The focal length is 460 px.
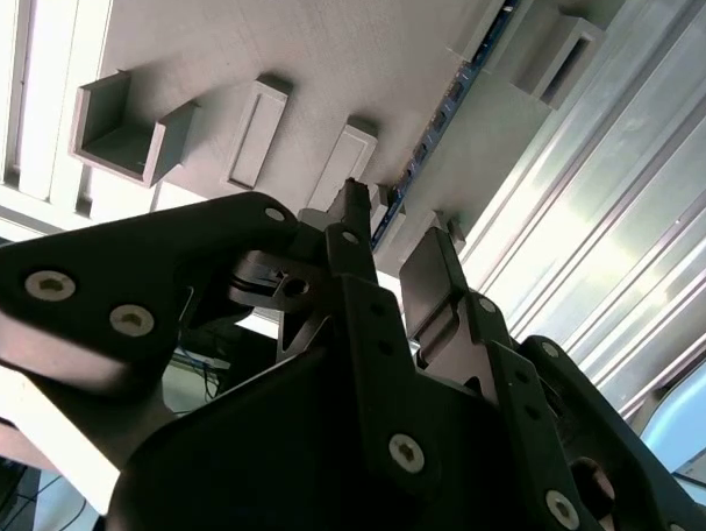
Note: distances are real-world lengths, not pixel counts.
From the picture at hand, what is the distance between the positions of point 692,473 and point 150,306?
40.9 centimetres

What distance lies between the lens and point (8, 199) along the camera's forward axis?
0.267 m

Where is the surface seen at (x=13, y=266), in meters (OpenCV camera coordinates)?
(-0.051, 0.000, 0.068)

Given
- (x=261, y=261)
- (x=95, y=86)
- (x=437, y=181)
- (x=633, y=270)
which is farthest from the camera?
(x=633, y=270)

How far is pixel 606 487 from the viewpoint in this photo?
0.306ft

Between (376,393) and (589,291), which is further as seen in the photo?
(589,291)

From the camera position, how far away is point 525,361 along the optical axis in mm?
105

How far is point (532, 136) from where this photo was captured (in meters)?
0.232

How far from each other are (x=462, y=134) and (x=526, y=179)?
0.157 feet

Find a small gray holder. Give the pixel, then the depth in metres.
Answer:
[499, 25], 0.185 metres

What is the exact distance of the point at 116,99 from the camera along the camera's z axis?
0.218m

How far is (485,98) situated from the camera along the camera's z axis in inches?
8.77

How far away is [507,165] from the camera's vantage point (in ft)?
0.789

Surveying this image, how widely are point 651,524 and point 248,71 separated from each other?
22.1 centimetres

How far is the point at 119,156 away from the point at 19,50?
77 millimetres

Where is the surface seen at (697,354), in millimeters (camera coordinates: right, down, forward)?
(235, 61, 309)

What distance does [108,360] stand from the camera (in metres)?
0.064

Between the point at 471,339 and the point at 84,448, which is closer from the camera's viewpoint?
the point at 84,448
